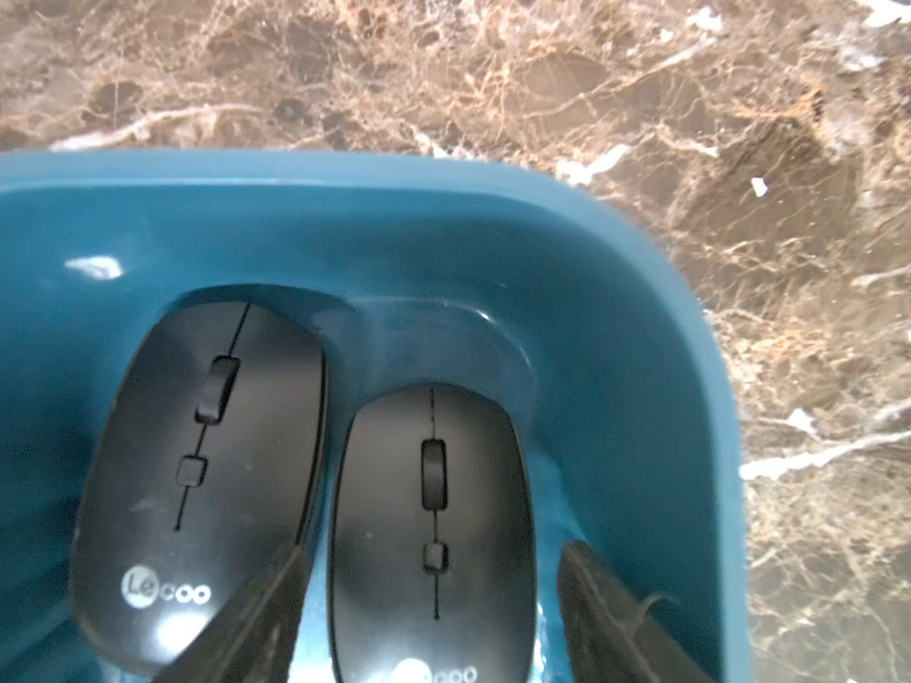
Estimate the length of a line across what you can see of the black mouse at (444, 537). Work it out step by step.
Actual span ≈ 5.1 cm
Opposite edges: (332, 537), (534, 537)
Span in pixels = 534 − 332 = 202 px
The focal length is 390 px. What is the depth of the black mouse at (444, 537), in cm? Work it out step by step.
Distance from the camera = focal length × actual span ÷ span in pixels = 390 × 5.1 ÷ 202 = 9.8 cm
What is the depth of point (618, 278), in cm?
7.5
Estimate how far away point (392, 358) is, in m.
0.124
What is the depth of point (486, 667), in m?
0.089
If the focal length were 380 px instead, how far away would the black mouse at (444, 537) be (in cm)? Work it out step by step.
Distance from the camera = focal length × actual span ÷ span in pixels = 380 × 5.1 ÷ 202 = 9.6 cm
